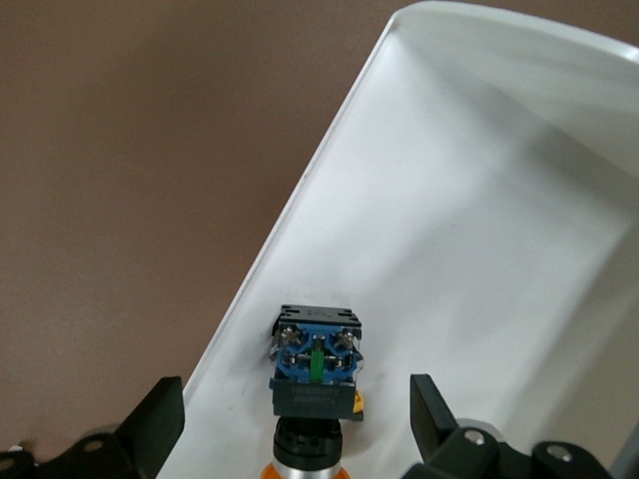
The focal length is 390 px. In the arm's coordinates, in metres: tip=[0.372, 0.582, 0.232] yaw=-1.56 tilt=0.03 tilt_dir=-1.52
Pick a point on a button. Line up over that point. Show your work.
Button: at (315, 385)
Spot straight below the gripper: (296, 381)
Offset right in the image ≈ 0.008 m
Offset up in the image ≈ 0.004 m
Image right, in the arm's axes = (cos(yaw), sin(yaw)) = (cos(-1.56), sin(-1.56)) = (0.011, -1.000)
Image up, in the arm's axes = (-sin(yaw), cos(yaw)) = (1.000, 0.011)
Move = offset right × image right + offset up × image up = 0.008 × (0.011, -1.000) + 0.004 × (1.000, 0.011) = (0.004, -0.008) m
Target = tip + move = (0.372, 0.582) + (0.004, -0.008) = (0.376, 0.574) m
Distance to move = √(0.004² + (-0.008)²) = 0.009 m
Lined up before moving (within 0.02 m)? 0.009 < 0.02, so yes
